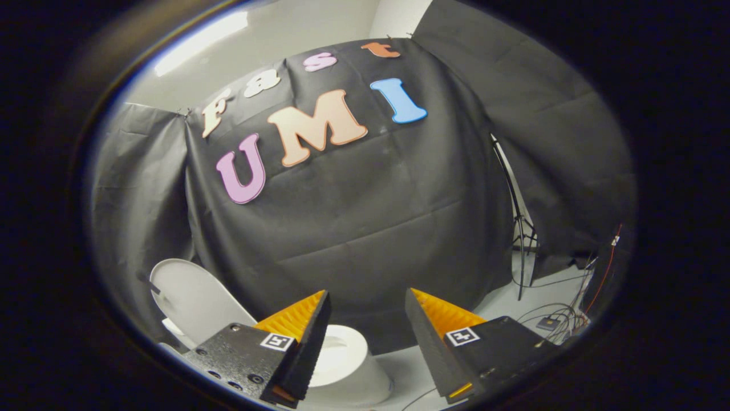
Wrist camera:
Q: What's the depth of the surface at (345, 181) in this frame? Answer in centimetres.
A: 61.6 centimetres
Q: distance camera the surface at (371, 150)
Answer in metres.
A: 0.617 metres
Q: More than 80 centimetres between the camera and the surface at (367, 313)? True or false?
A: False
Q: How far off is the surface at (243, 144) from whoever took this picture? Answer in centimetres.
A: 61.7 centimetres
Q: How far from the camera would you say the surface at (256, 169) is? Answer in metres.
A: 0.617 metres
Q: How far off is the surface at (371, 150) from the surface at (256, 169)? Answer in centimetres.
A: 46.0 centimetres
